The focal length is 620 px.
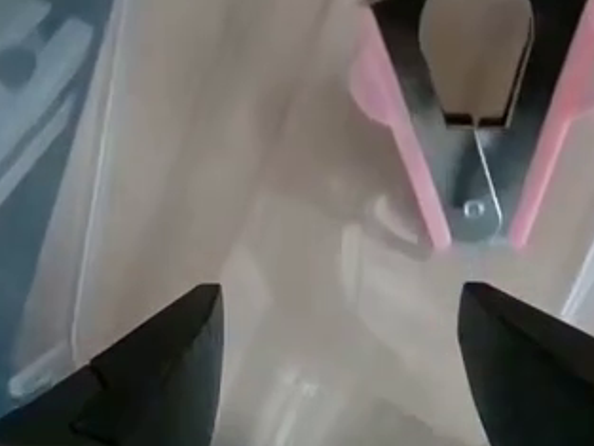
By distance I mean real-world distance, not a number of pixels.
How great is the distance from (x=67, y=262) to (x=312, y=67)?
0.087m

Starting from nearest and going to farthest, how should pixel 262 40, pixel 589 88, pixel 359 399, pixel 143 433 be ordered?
pixel 143 433 < pixel 589 88 < pixel 262 40 < pixel 359 399

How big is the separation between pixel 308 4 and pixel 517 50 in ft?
0.150

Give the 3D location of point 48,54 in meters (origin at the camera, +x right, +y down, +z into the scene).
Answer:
(-0.060, -0.041, 0.145)

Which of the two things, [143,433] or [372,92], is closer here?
[143,433]

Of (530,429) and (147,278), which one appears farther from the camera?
(147,278)

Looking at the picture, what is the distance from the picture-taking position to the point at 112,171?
6.21 inches

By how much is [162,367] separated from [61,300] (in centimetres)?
11.1

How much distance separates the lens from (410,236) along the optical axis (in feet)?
0.473

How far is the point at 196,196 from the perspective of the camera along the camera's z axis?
0.155 meters

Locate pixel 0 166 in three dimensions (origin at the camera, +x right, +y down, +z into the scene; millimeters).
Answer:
(-69, -13, 142)

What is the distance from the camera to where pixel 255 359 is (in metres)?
0.165

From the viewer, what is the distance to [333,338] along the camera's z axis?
0.517 ft

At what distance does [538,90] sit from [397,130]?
2.7cm

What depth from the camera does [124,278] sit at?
16.7 cm

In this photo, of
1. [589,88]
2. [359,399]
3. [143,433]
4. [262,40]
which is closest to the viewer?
[143,433]

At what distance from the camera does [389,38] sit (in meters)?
0.114

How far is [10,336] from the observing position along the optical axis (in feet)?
0.581

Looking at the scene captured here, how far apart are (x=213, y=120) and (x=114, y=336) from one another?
6.9 centimetres

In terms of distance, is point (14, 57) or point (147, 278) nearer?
point (14, 57)

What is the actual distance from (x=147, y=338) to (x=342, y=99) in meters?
0.076

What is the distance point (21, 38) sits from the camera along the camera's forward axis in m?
0.143

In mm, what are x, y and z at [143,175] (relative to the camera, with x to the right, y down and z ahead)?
(-39, -12, 156)
